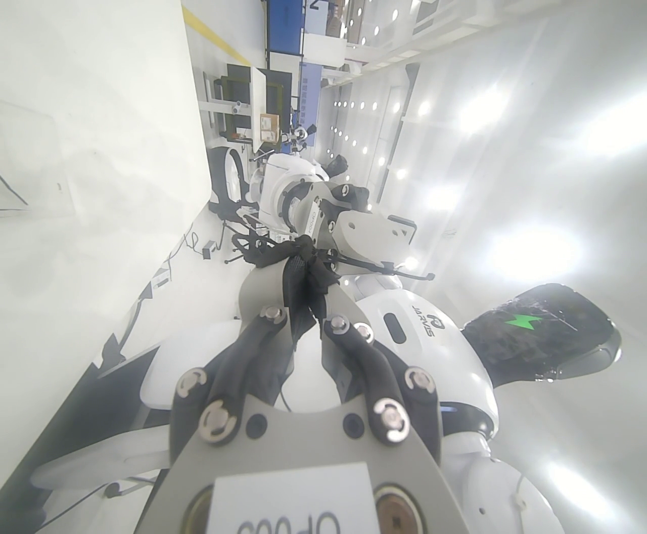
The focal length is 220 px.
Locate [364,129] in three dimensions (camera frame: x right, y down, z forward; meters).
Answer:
(1.559, -4.005, 6.636)

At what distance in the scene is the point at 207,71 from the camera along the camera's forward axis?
224.2cm

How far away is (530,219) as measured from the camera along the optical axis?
3.530 m

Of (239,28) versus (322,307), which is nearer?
(322,307)

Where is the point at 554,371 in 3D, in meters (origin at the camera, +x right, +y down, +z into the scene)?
(0.475, 0.208, 0.439)

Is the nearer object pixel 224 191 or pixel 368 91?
pixel 224 191

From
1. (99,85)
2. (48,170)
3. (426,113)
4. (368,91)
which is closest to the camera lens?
(48,170)

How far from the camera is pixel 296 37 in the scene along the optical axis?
15.186 feet

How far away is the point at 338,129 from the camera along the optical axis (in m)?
6.774

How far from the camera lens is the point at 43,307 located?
250 mm

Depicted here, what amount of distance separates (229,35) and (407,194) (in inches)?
181.02

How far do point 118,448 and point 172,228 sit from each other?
42.6cm

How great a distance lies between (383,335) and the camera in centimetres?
42.7

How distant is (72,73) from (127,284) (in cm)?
28.9

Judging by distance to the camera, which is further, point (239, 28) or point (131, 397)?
point (239, 28)

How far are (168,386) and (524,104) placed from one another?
5.554 metres

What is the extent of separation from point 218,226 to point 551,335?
3005 mm

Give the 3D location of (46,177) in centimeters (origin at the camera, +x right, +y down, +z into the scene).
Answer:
(-29.2, -9.7, 24.8)

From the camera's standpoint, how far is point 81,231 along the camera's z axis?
0.961 ft

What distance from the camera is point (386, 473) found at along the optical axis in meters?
0.053

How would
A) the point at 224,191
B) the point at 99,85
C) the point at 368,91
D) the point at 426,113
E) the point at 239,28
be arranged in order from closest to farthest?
the point at 99,85 < the point at 224,191 < the point at 239,28 < the point at 426,113 < the point at 368,91

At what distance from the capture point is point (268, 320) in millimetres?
92

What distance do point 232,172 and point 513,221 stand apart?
4.388 m
